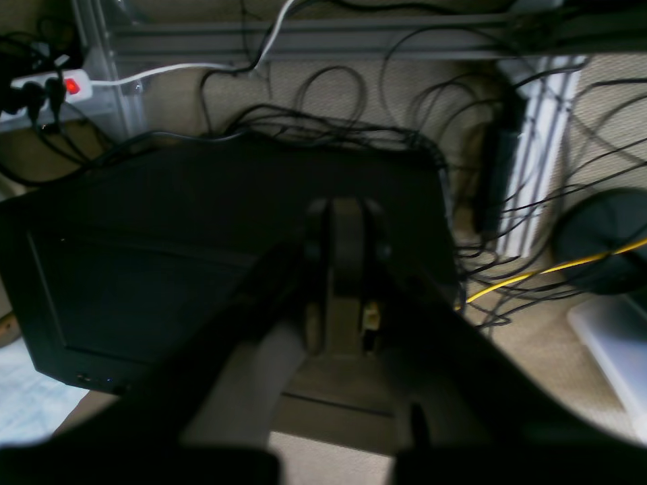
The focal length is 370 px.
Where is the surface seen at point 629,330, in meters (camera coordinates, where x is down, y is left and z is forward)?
(0.165, -0.576, 0.654)

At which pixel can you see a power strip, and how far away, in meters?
[83,85], 0.649 meters

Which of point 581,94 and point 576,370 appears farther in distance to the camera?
point 576,370

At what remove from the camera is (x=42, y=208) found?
0.376 metres

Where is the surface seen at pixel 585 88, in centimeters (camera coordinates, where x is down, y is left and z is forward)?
(-25.6, -43.5, 58.5)

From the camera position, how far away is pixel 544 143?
0.614 metres

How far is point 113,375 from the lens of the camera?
17.05 inches

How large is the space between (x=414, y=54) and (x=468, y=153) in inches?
8.00

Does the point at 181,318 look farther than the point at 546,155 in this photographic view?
No

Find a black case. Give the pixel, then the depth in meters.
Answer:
(171, 256), 0.335 meters

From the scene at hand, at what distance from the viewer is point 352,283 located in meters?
0.092

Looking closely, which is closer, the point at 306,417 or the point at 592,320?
the point at 306,417

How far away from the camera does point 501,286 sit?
0.759 m

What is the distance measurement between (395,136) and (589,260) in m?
0.449

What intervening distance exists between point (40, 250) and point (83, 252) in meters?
0.052

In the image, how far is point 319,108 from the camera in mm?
713

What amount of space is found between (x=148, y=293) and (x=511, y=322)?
73.6 centimetres

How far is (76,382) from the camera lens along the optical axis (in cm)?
45.9

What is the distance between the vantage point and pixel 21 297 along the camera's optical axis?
1.355 feet
